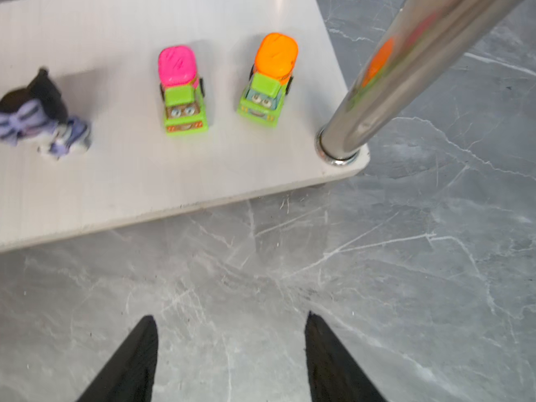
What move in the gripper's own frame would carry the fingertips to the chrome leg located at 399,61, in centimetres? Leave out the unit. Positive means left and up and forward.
-6.7, 7.5, 5.0
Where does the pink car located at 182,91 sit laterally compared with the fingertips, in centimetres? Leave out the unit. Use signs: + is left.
2.8
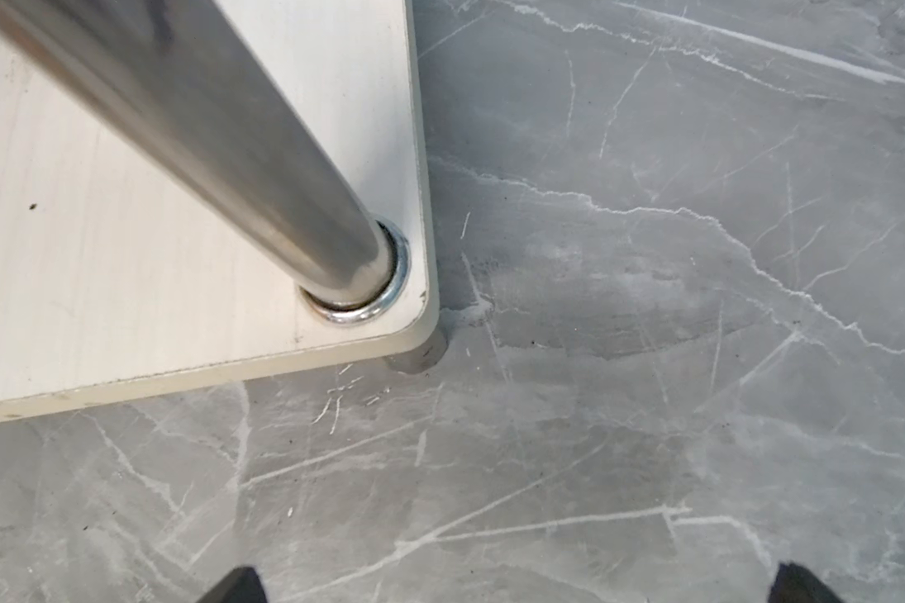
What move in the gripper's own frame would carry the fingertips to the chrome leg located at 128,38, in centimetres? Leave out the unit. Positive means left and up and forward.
4.5, 8.1, 1.0
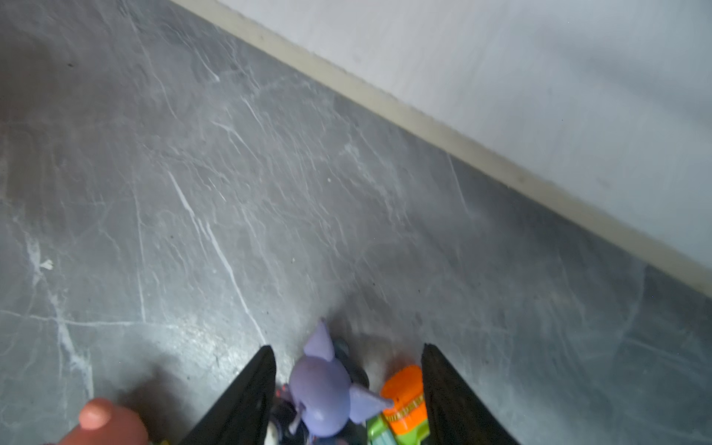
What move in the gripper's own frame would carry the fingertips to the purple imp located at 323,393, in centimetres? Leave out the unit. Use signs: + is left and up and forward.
1.0, -3.7, 0.9
